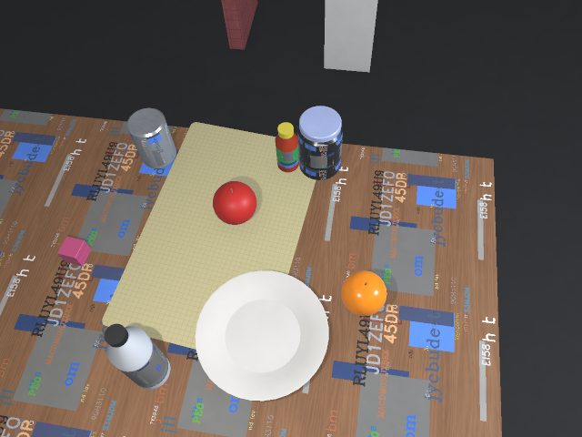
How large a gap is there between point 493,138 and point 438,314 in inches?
54.77

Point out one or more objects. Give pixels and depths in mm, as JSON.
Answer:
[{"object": "bottle", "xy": [286, 147], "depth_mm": 1041}, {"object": "cube", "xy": [75, 251], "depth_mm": 997}, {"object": "plate", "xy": [262, 335], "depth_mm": 936}, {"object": "jar", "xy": [320, 142], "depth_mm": 990}]

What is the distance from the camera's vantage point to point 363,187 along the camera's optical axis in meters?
1.09

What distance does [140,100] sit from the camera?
231.2 centimetres

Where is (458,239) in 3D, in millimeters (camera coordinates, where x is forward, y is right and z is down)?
(1019, 316, 40)

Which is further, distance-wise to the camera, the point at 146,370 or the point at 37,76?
the point at 37,76

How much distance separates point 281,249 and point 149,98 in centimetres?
153.1

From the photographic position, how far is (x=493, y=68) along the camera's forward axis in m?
2.32

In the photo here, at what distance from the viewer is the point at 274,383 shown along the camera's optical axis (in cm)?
88.6

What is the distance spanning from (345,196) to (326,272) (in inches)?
6.73

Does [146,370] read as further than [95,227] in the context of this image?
No

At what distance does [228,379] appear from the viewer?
0.89 metres

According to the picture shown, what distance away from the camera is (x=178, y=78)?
7.768 ft

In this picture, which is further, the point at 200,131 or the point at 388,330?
the point at 200,131

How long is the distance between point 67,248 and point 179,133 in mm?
342

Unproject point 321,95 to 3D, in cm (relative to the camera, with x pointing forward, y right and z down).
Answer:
(228.7, 12.9, -52.0)

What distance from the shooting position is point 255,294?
38.24 inches

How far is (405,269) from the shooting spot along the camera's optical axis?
3.256ft
